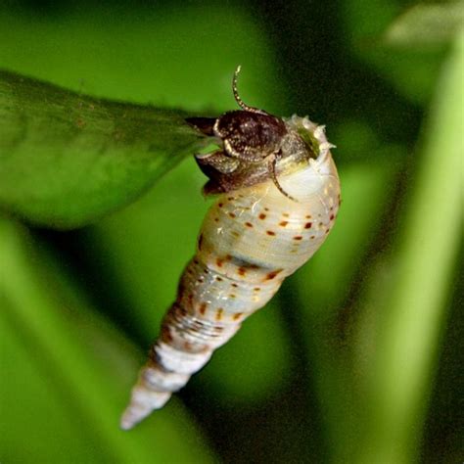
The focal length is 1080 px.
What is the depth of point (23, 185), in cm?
6.2
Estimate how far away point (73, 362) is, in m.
0.08
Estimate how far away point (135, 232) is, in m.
0.08
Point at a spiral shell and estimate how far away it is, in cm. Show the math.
Location: (242, 239)
Edges: (130, 427), (303, 118)
Span in pixels = √((303 − 130)² + (427 − 118)²) = 354 px
Physical span ≈ 2.1 cm
Distance from the camera = focal length × physical span / span in pixels = 1080 × 2.1 / 354 = 6.4 cm
